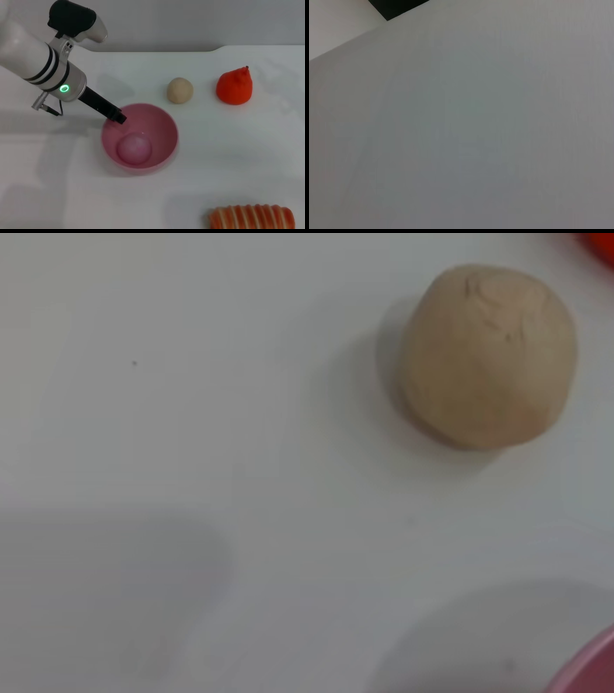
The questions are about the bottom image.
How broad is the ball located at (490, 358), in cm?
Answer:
~5.5cm.
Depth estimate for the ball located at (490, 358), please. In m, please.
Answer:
~0.258m.
